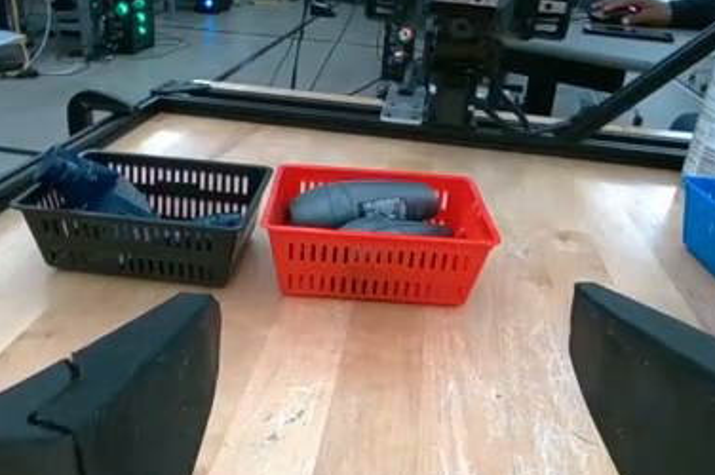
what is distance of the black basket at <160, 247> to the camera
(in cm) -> 40.8 centimetres
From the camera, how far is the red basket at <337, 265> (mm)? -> 403 millimetres
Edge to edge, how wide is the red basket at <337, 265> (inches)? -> 5.8 inches
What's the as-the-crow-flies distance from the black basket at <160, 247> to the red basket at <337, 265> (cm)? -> 11.8 centimetres
